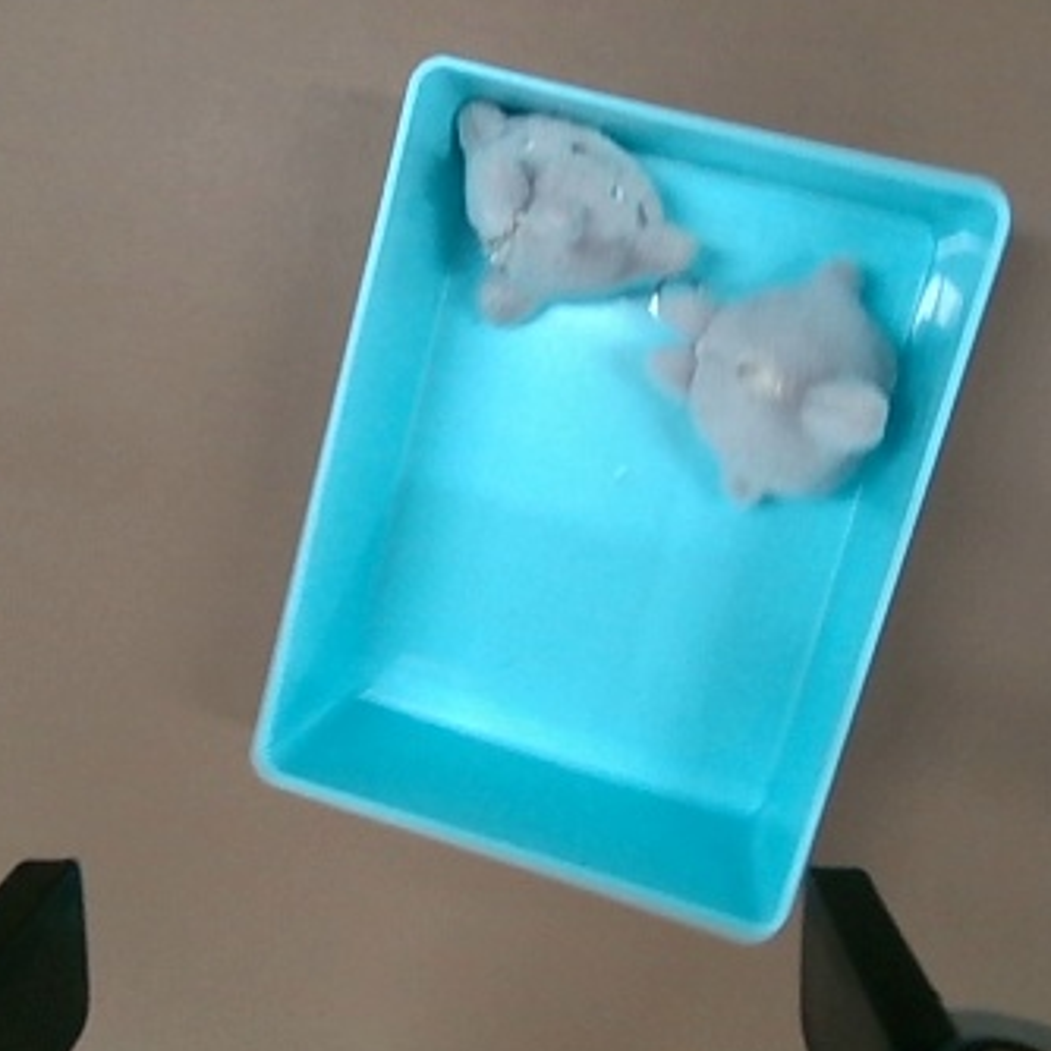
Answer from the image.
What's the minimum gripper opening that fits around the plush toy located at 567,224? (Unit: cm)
I'd estimate 8cm.

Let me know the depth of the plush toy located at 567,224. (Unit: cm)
The plush toy located at 567,224 sits about 51cm away.

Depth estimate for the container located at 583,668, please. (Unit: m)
0.62m or so.

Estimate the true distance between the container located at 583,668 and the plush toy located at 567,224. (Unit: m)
Roughly 0.23m.

